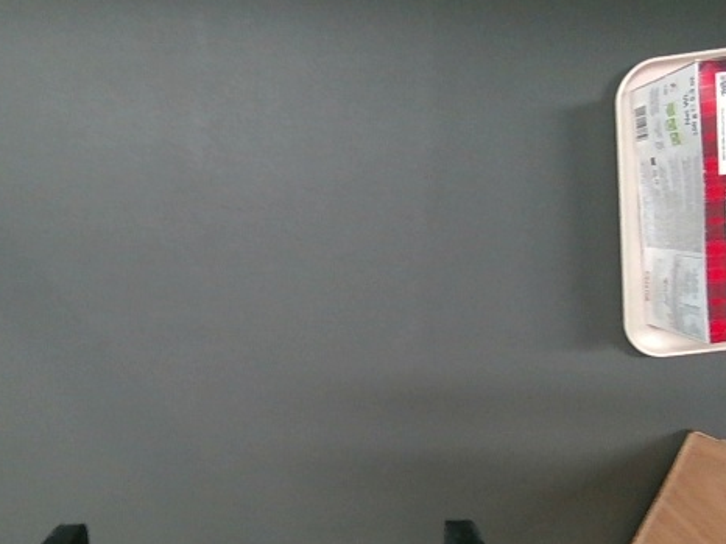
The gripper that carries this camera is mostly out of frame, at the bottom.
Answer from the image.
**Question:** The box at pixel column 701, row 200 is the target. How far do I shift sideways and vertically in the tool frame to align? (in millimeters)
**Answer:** 312 millimeters to the right, 102 millimeters up

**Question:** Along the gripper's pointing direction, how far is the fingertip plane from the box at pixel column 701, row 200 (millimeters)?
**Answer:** 308 millimeters

